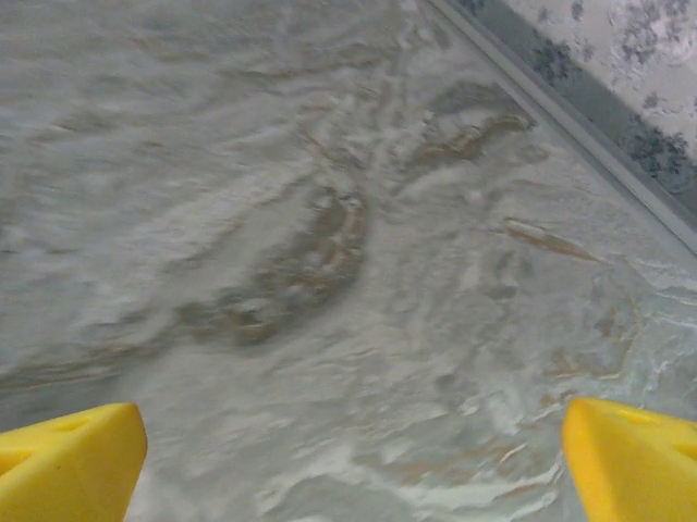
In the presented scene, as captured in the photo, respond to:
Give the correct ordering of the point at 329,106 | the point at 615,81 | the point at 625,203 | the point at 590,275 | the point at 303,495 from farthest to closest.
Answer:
the point at 615,81
the point at 329,106
the point at 625,203
the point at 590,275
the point at 303,495

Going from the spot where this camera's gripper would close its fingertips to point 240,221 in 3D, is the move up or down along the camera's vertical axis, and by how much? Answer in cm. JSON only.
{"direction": "up", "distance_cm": 5.8}

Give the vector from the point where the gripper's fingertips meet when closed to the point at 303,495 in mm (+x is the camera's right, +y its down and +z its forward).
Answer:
(-20, 60, 78)

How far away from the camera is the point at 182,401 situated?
190 millimetres

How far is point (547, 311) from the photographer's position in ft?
0.687

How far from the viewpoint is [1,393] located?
0.193 meters

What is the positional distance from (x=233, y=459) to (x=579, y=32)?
1.213ft

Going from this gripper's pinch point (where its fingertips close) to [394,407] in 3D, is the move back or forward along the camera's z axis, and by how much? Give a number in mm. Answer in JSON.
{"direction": "forward", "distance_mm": 95}

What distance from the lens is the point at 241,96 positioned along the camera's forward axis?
290 mm

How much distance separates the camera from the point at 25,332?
20.7 centimetres

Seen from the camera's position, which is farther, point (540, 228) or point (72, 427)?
point (540, 228)

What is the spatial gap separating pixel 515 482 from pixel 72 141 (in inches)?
12.34

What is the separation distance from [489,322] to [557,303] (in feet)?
0.121

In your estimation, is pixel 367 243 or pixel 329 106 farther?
pixel 329 106

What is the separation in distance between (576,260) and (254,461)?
0.187 metres

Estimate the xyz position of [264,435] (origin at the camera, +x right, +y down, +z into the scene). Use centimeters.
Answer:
(-3.7, 7.5, 18.3)

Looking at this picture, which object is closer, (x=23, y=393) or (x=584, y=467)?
(x=584, y=467)

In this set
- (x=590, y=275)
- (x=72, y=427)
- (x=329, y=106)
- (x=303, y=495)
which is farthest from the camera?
(x=329, y=106)

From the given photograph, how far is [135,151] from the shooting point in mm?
266

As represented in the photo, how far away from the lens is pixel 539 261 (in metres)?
0.223

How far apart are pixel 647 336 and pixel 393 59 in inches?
9.44

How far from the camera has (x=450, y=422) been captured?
18.4cm

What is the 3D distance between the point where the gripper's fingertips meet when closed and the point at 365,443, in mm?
97

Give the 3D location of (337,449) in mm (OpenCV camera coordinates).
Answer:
(-6, 80, 180)

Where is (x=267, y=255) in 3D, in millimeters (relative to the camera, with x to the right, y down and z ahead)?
(-44, -3, 228)

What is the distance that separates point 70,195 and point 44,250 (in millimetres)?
39

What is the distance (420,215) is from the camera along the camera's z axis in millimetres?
239
